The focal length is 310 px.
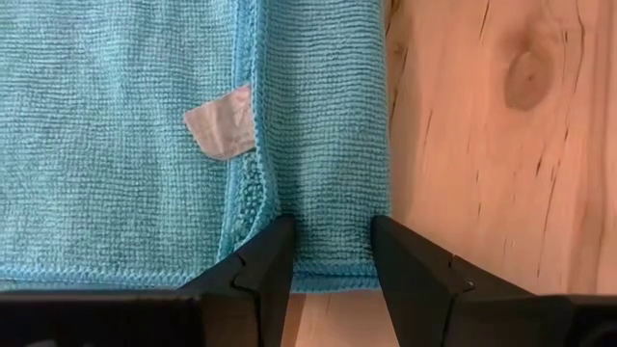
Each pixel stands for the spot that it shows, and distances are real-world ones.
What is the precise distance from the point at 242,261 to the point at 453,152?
0.279ft

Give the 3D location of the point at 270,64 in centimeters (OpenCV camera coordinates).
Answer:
(-1.5, -4.1, 11.4)

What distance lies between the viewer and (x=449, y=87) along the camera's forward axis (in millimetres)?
117

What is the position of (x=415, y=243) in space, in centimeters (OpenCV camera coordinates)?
(2.8, 1.8, 8.2)

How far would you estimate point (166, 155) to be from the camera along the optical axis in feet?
0.370

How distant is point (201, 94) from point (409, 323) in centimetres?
10.2

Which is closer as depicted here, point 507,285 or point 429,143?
point 507,285

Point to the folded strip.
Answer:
[323,145]

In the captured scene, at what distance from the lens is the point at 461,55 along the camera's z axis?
118 mm

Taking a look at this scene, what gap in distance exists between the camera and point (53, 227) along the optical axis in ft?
0.359

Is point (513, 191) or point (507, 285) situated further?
point (513, 191)

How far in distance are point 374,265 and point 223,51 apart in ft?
0.314

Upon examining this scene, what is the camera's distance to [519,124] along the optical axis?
0.376 feet

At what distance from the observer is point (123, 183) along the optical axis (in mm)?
112

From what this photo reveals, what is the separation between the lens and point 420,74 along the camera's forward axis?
11.8cm

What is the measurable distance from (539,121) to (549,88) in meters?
0.014

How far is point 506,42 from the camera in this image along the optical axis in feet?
0.389

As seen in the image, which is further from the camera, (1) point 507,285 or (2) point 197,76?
(2) point 197,76
